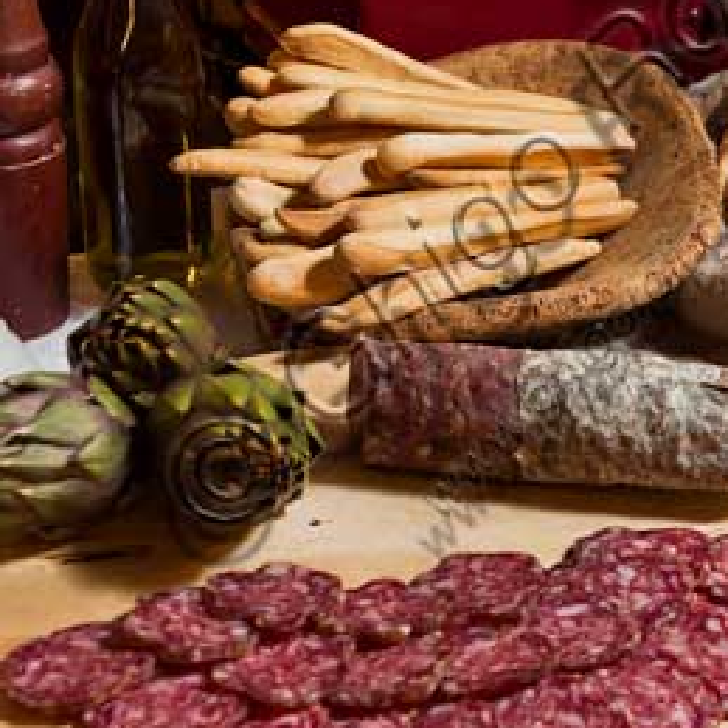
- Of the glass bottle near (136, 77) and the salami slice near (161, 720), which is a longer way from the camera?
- Probably the glass bottle.
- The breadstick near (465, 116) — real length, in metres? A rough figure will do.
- around 0.2 m
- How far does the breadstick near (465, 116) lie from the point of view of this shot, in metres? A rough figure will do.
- I'd estimate 1.4 m.
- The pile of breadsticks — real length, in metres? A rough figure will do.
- It measures roughly 0.2 m.
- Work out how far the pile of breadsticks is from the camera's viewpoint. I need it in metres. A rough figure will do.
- Roughly 1.4 m.
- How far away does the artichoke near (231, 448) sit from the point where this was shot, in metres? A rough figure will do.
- Estimated at 1.2 m.
